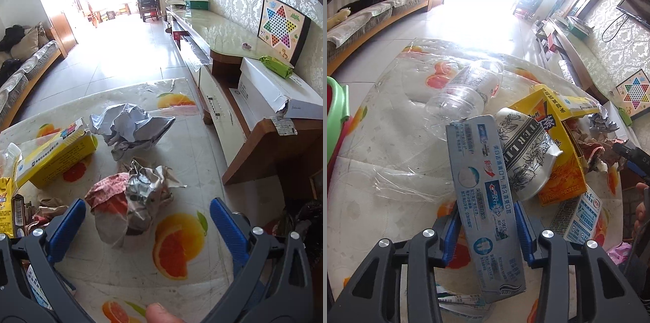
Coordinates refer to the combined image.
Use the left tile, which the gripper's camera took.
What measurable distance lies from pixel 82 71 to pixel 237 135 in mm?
1488

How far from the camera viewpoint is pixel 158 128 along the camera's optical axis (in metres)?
0.15

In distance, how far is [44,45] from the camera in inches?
42.82

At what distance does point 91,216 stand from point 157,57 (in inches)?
54.86

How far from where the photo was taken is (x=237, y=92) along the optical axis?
473 millimetres

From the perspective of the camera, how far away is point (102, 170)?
7.08 inches

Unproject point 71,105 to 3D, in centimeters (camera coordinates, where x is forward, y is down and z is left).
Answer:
(25.0, -11.1, 17.6)

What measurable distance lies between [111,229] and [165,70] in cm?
116.9

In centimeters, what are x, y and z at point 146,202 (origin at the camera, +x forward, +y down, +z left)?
(10.1, 2.8, 1.0)

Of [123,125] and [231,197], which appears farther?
[231,197]

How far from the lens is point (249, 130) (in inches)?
15.67

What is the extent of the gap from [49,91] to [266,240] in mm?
1732

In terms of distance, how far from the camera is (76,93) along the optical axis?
1.00m

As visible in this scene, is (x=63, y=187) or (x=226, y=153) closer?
(x=63, y=187)

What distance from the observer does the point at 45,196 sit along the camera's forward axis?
0.17 m

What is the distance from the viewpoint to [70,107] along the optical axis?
24.8 cm

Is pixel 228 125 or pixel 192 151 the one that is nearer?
pixel 192 151
